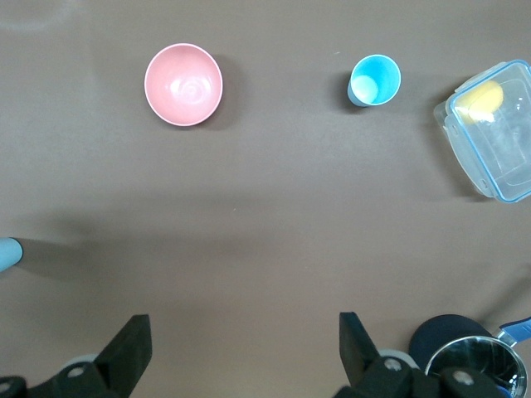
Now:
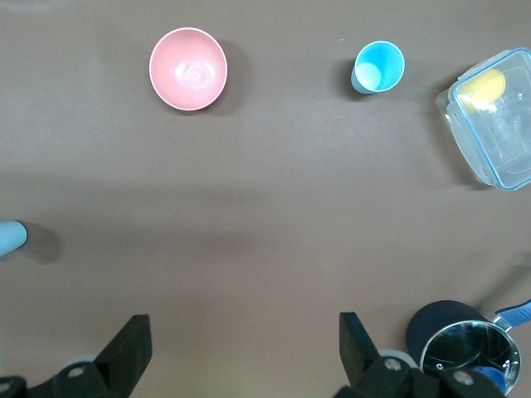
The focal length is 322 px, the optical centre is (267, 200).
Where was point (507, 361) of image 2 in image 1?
[514, 377]
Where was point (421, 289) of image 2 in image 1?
[422, 303]
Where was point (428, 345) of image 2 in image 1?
[432, 361]
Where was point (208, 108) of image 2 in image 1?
[204, 122]
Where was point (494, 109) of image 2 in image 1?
[493, 121]
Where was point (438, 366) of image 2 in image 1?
hidden
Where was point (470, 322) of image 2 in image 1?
[475, 338]
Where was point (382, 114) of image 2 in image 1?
[379, 127]
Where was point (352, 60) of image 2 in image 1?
[348, 73]
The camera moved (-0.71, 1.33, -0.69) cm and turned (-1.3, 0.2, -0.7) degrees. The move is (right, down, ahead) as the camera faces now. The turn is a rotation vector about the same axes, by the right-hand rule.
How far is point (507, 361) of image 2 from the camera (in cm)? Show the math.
In image 1: (514, 377)
Lens distortion: small
With the camera's turn undone = (514, 377) rotated by (1.3, -0.2, 0.7) degrees = (507, 370)
Shift in y = 370 - 361 = 9 px, too small to triangulate
Depth by eye ≈ 57.2 cm
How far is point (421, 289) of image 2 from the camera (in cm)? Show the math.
In image 1: (422, 303)
Lens distortion: small
With the camera's turn undone = (422, 303) rotated by (1.3, -0.2, 0.7) degrees = (418, 297)
Shift in y = 297 - 289 = 8 px, too small to triangulate
Depth by eye ≈ 63.1 cm
